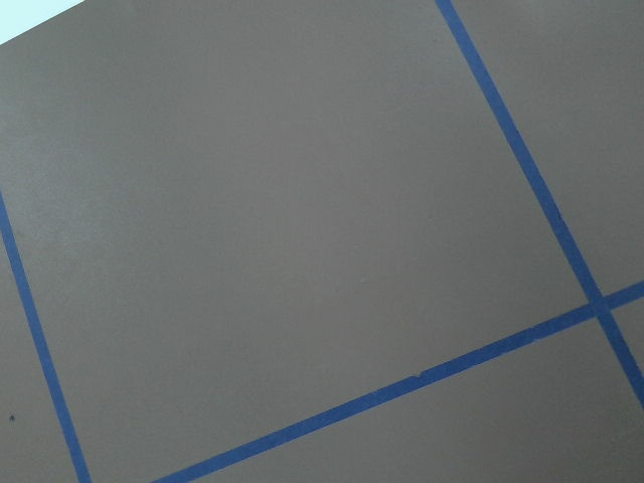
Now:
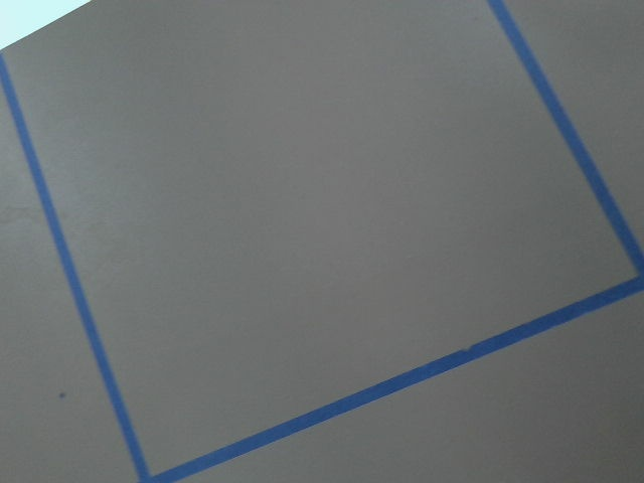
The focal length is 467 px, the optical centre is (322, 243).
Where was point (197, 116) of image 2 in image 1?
[155, 136]
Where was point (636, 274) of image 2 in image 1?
[587, 301]
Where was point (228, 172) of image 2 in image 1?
[185, 193]
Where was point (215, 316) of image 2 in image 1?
[169, 338]
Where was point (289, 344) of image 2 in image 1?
[242, 368]
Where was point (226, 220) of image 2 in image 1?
[182, 241]
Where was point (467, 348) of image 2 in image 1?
[419, 374]
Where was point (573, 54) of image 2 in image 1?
[527, 80]
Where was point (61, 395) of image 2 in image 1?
[13, 418]
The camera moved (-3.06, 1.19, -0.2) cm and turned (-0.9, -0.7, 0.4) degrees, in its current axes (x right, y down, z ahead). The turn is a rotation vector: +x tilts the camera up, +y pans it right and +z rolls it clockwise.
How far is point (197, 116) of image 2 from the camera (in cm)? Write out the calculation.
In image 1: (155, 136)
Lens distortion: small
With the camera's turn undone = (155, 136) rotated by (0.9, 0.7, -0.4) degrees = (160, 130)
Disparity in x = 160 - 197 = -37 px
Pixels from centre = 160 - 322 = -162 px
Depth = (focal length * move right - pixels from centre * move ahead) / disparity = (467 * (-3.06) - (-162) * (-0.2)) / (-37) = (-1429.02 - 32.4) / (-37) = -1461.42 / (-37) = 39.5 cm
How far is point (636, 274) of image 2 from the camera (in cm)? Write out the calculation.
In image 1: (587, 301)
Lens distortion: small
With the camera's turn undone = (587, 301) rotated by (0.9, 0.7, -0.4) degrees = (594, 292)
Disparity in x = 594 - 636 = -42 px
Pixels from centre = 594 - 322 = 272 px
Depth = (focal length * move right - pixels from centre * move ahead) / disparity = (467 * (-3.06) - 272 * (-0.2)) / (-42) = (-1429.02 - (-54.4)) / (-42) = -1374.62 / (-42) = 32.7 cm
